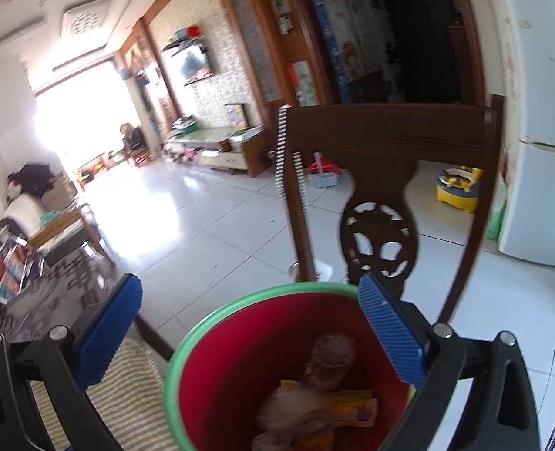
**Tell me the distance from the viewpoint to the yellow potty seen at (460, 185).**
Around 128.4 centimetres

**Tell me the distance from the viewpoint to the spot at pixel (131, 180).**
Around 370.5 centimetres

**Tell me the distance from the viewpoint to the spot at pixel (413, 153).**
Around 33.0 centimetres

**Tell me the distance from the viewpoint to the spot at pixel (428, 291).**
Around 104.9 centimetres

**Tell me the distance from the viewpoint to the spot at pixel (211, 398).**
Around 24.9 centimetres

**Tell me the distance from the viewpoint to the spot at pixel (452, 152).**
Around 28.7 centimetres

